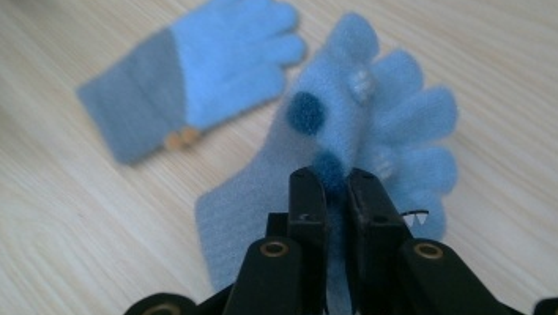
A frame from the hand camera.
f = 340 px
Prompt: Which of the two, the spotted glove seen at x=360, y=133 or the spot at x=505, y=279, is further from the camera?
Response: the spot at x=505, y=279

Prompt: Depth to the spot at x=309, y=295, please.
Response: 0.066 m

Prompt: What's the camera depth reading for the spot at x=96, y=240?
Response: 0.190 m

Prompt: For the spot at x=189, y=226 and the spot at x=147, y=3, whose distance to the camera is larger?
Response: the spot at x=147, y=3

Prompt: How much more distant from the viewpoint is the spot at x=484, y=120 than the spot at x=293, y=163?
Response: 0.101 m

